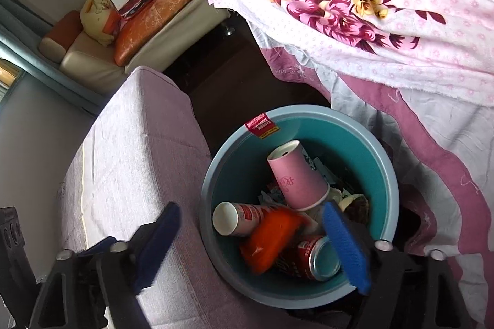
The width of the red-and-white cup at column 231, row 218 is 0.042 m.
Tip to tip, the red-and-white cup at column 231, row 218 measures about 0.061 m.
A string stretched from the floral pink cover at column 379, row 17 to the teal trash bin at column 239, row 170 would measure 0.256 m.
